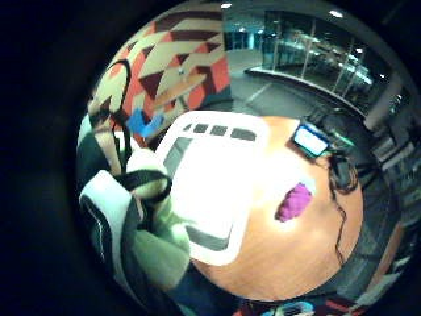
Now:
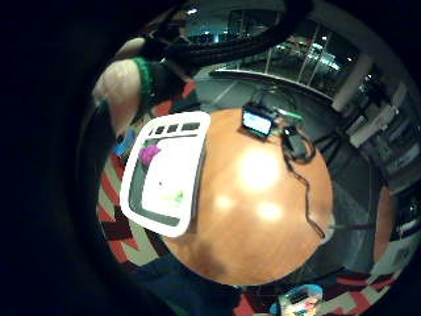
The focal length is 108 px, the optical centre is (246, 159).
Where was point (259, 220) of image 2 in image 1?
[295, 249]
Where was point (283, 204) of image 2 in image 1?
[320, 234]
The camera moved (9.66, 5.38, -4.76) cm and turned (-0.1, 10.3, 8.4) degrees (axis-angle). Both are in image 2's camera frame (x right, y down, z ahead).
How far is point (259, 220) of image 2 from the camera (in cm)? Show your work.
Same point in image 1: (295, 249)
Lens distortion: too large to triangulate
Depth: about 29.1 cm
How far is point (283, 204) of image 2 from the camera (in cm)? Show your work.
Same point in image 1: (320, 234)
Lens distortion: too large to triangulate
Depth: about 31.4 cm
